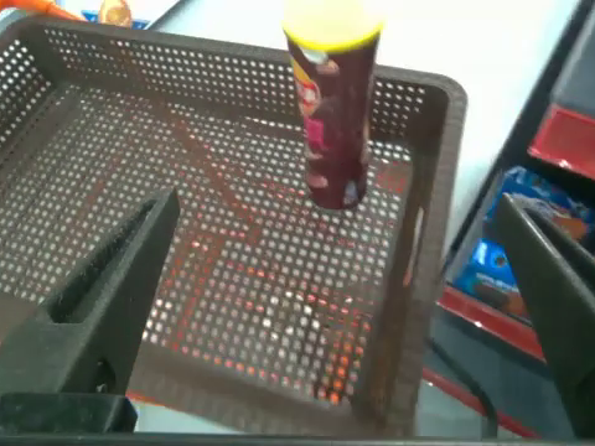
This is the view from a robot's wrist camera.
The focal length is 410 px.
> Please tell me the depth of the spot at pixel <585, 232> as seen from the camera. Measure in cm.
61.6 centimetres
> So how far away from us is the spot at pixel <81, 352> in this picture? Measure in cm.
7.4 centimetres
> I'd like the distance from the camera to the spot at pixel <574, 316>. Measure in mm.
89 millimetres
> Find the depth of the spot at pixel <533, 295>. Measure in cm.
10.5 centimetres
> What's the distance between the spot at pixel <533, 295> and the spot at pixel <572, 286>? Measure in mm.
16 millimetres
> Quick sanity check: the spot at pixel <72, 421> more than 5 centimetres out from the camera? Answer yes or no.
yes
